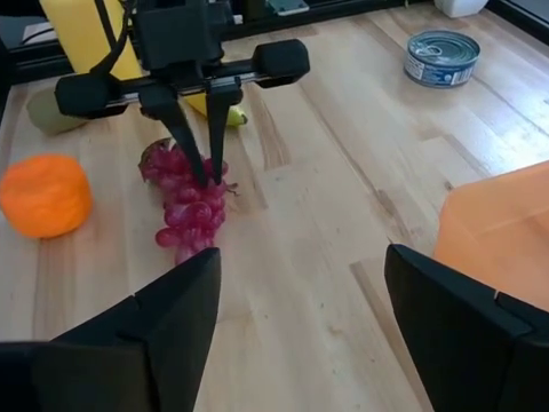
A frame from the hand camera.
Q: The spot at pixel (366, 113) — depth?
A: 433 mm
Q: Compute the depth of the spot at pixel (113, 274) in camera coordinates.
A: 315 mm
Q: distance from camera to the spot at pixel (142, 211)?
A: 358 mm
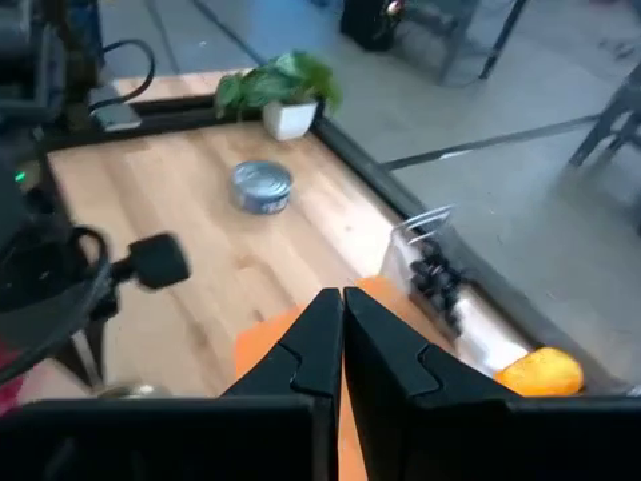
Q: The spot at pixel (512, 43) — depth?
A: 4479 mm
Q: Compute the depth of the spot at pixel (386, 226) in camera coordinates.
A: 641 mm
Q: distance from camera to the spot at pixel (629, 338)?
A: 1853 mm
